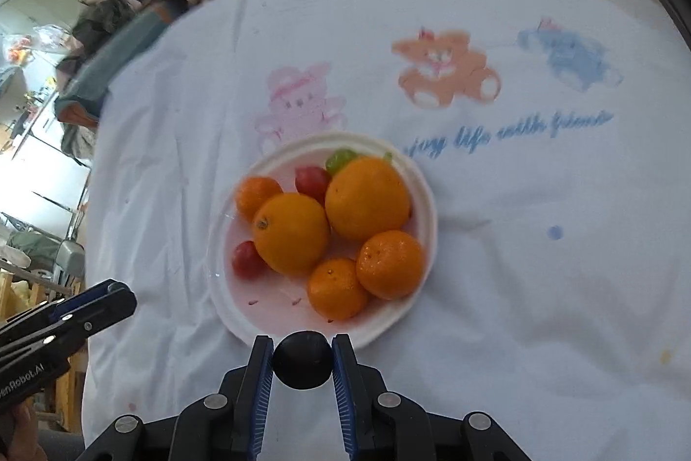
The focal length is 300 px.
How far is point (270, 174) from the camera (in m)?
0.280
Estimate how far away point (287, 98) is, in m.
0.319
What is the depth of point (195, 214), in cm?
31.7
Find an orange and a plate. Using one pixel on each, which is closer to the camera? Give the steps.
Orange: pixel (391, 261), depth ≈ 17.1 cm
Plate: pixel (272, 305), depth ≈ 24.9 cm
Depths: 17.1 < 24.9
Closer to the camera: orange
